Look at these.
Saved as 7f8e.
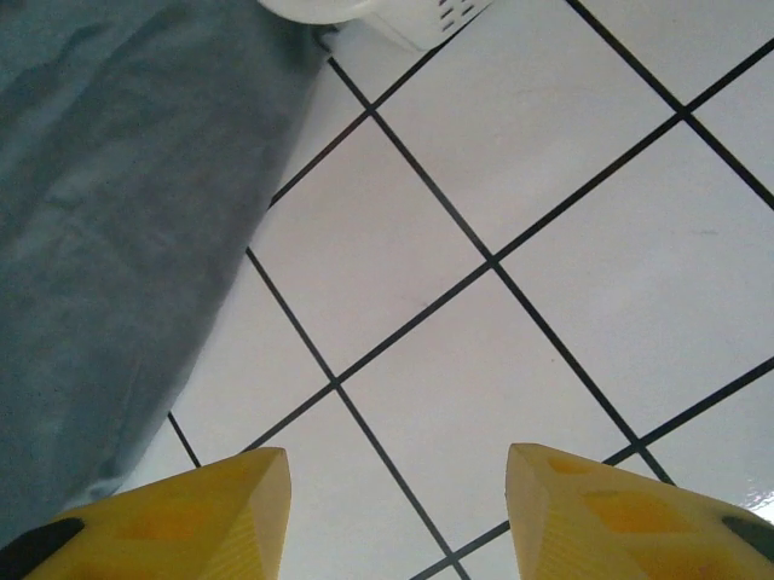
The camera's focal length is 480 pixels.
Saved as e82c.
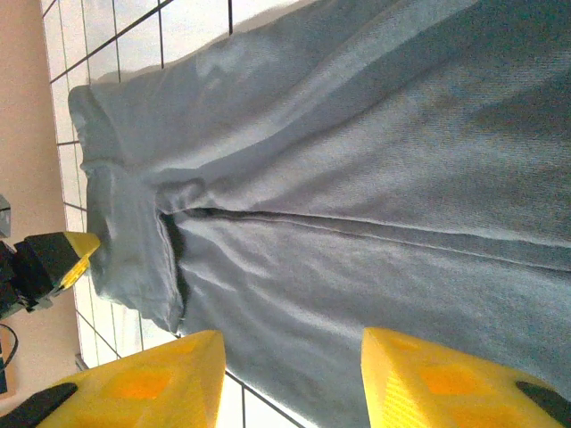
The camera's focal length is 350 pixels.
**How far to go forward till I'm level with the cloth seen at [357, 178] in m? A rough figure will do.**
0.09 metres

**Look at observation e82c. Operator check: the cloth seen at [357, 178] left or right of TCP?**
right

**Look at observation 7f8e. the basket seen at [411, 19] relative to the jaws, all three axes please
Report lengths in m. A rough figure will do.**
0.01 metres to the right, 0.09 metres up, 0.15 metres forward

